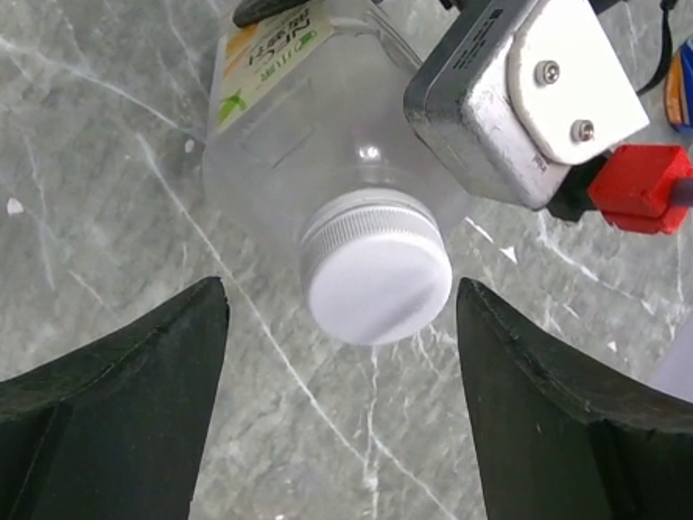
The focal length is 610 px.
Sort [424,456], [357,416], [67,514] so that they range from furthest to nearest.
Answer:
[424,456] > [357,416] > [67,514]

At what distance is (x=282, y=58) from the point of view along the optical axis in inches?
7.84

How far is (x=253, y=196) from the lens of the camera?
0.19 meters

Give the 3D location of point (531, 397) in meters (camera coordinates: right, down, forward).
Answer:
(0.025, 0.018, 0.083)

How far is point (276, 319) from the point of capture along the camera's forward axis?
45.5cm

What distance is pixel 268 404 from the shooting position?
0.47 m

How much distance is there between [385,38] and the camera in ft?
0.59

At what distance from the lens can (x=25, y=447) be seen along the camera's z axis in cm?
6.5

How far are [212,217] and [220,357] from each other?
0.28m

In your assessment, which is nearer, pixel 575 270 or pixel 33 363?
pixel 33 363

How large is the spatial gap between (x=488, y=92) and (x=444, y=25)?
1.131 feet

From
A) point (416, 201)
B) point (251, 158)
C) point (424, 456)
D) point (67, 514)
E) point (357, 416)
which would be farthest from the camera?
point (424, 456)

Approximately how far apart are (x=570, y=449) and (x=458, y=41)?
4.21 inches

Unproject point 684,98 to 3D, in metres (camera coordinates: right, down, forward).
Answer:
(0.317, -0.151, 0.554)

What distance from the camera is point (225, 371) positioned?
0.45 m

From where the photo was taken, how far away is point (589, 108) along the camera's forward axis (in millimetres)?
142

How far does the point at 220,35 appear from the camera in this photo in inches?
14.79

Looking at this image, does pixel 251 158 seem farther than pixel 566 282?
No

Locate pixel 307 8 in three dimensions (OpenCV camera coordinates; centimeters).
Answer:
(-1.4, -9.0, 21.4)

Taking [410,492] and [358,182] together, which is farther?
[410,492]

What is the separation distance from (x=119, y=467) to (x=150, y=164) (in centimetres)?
31.9

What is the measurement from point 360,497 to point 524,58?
0.49 metres

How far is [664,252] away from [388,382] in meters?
0.34
